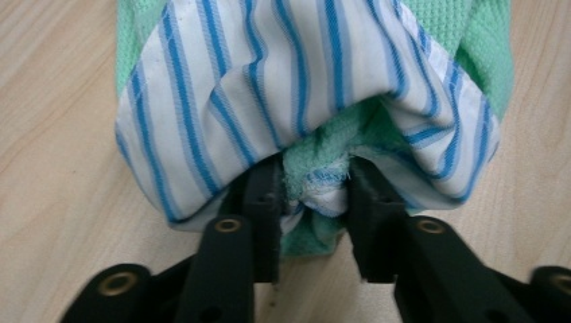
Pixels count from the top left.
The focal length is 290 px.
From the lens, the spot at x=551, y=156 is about 12.1 centimetres away.
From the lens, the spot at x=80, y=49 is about 13.1 centimetres away.
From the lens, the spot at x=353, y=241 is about 8.3 centimetres away.
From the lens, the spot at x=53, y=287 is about 10.5 centimetres away.
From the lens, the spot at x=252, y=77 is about 7.2 centimetres away.
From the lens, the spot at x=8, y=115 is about 12.2 centimetres away.
